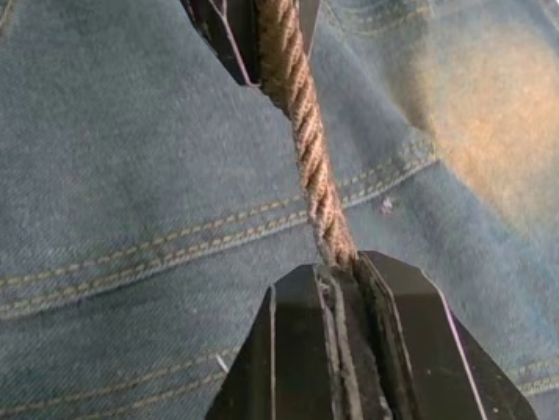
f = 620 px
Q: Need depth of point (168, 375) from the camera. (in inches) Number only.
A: 6.7
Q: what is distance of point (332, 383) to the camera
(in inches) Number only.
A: 2.5
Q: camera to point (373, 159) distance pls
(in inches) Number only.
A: 9.9
